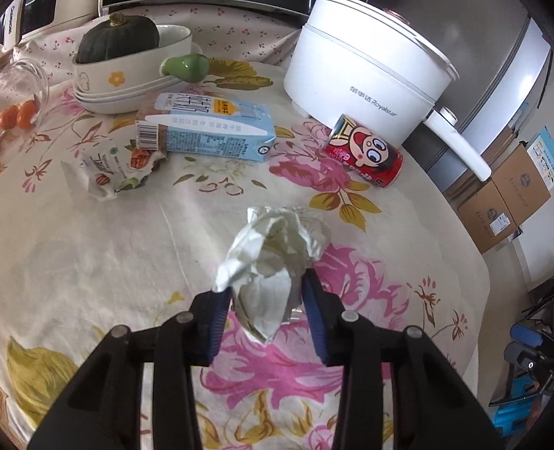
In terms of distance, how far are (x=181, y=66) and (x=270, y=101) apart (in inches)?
5.89

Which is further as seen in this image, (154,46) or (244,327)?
(154,46)

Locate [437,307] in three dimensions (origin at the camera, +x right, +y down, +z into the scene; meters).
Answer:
(0.171, 0.088, 0.180)

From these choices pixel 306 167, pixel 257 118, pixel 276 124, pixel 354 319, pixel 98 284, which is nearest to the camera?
pixel 354 319

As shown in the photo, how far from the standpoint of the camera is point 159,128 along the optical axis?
143mm

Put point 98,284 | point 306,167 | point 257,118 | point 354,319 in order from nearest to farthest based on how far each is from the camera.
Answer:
point 354,319
point 98,284
point 257,118
point 306,167

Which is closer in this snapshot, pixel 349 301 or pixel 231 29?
pixel 349 301

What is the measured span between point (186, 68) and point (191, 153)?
80 millimetres

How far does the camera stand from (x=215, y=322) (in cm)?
8.1

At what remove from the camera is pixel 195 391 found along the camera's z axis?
0.319ft

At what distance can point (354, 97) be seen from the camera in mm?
212

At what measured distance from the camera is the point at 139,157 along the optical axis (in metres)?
0.158

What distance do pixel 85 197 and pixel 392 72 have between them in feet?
1.029

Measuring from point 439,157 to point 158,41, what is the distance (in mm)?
556

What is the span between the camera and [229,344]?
0.119 m

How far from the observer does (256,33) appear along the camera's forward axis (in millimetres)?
293

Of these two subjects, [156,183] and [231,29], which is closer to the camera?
[156,183]

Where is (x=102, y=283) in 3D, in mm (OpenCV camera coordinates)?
(-111, 39, 108)

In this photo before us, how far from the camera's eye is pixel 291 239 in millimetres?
115

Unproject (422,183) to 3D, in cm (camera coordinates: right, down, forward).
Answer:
(23.6, -6.5, 30.3)

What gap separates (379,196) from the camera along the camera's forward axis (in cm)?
23.8

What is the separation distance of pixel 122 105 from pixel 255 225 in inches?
7.73

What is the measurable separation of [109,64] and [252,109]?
0.149m
